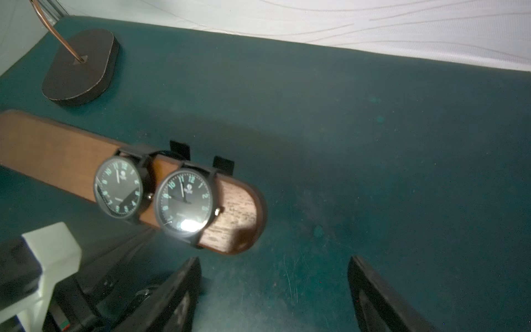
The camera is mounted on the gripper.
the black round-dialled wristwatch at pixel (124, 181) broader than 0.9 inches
yes
